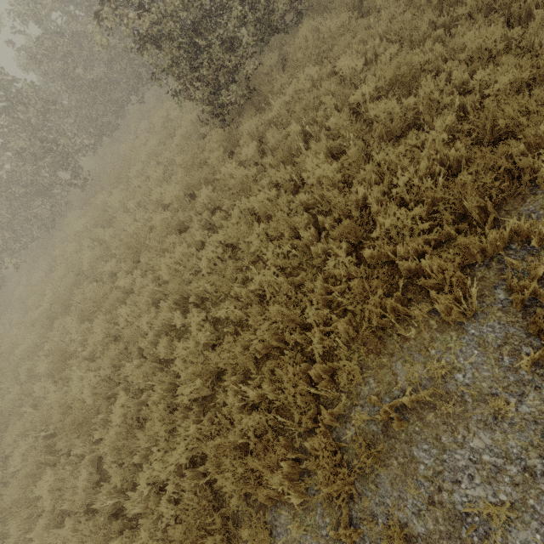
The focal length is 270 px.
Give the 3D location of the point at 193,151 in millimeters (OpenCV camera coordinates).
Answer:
(-2220, -3396, 7680)

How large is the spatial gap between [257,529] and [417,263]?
3.75 metres

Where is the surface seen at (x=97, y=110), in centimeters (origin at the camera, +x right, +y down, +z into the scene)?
(-856, -789, 1333)

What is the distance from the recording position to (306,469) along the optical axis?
127 inches

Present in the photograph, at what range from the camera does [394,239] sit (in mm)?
4031

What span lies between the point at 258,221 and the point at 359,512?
4.85 meters

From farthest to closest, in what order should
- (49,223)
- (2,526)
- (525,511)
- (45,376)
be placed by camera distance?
(49,223) → (45,376) → (2,526) → (525,511)

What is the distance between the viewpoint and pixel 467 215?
3.62 m

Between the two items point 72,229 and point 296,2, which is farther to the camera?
point 72,229

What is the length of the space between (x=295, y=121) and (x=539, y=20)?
3.95 m

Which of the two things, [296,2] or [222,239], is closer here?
[222,239]

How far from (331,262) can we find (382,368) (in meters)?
1.51

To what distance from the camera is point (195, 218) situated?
6637mm

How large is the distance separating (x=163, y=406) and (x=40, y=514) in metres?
4.07

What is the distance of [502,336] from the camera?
276 cm

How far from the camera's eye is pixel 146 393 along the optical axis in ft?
16.7

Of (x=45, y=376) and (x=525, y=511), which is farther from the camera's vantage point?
(x=45, y=376)

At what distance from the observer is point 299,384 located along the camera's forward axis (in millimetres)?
3252

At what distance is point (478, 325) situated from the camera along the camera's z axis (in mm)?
2904

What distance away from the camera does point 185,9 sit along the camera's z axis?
5832 millimetres

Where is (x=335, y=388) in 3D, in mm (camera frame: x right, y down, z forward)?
(819, 1501, 3520)

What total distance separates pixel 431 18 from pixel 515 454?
700 cm

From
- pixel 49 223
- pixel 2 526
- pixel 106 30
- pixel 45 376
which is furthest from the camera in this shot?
pixel 49 223
